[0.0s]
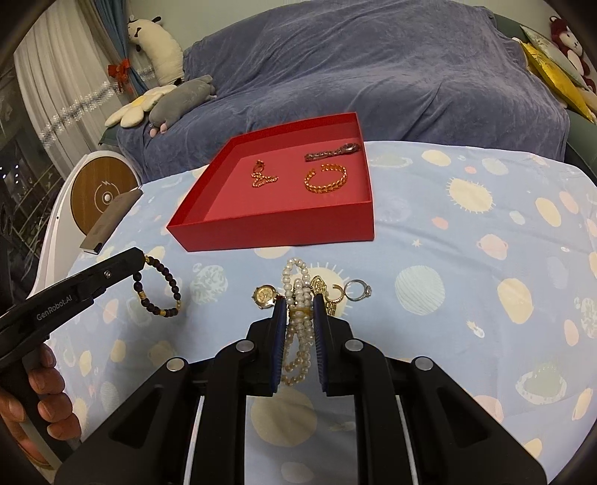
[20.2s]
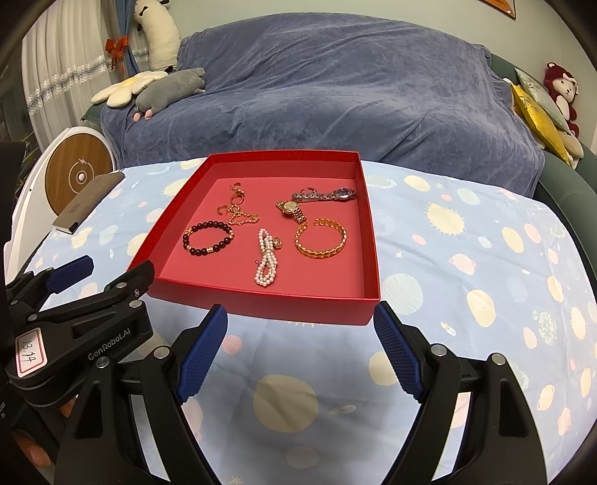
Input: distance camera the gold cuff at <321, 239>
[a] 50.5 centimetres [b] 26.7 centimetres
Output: b
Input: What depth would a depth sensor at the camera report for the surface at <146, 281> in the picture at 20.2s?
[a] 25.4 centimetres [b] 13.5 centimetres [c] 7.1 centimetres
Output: b
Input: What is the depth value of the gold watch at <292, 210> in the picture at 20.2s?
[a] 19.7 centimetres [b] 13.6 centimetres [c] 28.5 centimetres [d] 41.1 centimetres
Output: c
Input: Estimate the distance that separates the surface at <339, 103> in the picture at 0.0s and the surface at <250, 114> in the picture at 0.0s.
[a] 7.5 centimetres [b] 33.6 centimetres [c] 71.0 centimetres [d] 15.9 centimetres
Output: b
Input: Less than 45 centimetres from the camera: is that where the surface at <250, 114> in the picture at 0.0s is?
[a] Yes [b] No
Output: b
